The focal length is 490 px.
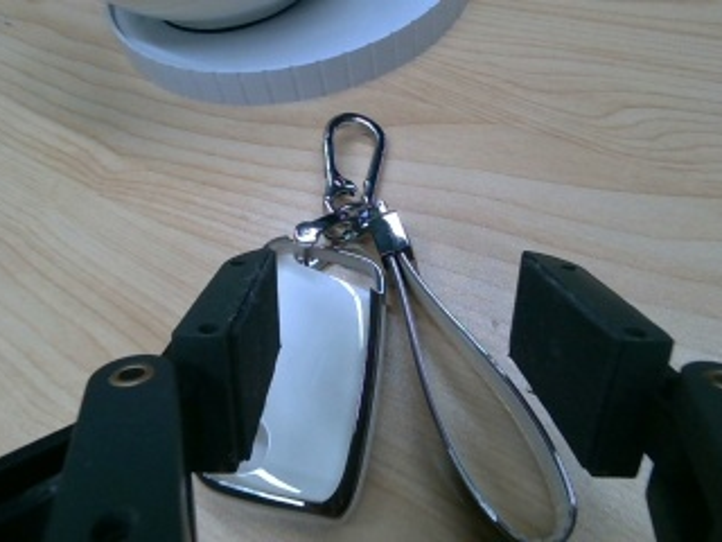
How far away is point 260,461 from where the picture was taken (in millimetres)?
109

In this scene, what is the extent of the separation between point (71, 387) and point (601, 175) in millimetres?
173

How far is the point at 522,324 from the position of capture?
0.100 meters

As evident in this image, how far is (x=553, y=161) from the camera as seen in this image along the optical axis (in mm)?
161

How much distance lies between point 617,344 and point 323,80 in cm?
14.9

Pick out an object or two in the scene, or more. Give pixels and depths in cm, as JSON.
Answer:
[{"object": "silver key fob", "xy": [314, 391], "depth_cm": 11.1}]

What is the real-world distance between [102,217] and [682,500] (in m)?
0.177

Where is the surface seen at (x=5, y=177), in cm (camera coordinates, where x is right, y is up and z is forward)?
(-13.7, 3.6, 18.6)

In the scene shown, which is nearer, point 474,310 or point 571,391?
point 571,391

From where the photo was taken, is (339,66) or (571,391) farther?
(339,66)

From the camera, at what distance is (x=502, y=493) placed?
11.4 cm

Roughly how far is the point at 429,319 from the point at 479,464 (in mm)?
39

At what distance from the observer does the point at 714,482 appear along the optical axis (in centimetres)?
5.6

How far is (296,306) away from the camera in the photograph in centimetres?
12.8

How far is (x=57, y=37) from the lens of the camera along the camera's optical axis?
233 millimetres

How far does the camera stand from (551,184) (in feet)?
0.515

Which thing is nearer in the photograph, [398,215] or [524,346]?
[524,346]

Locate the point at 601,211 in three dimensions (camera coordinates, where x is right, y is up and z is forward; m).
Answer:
(0.073, 0.018, 0.150)
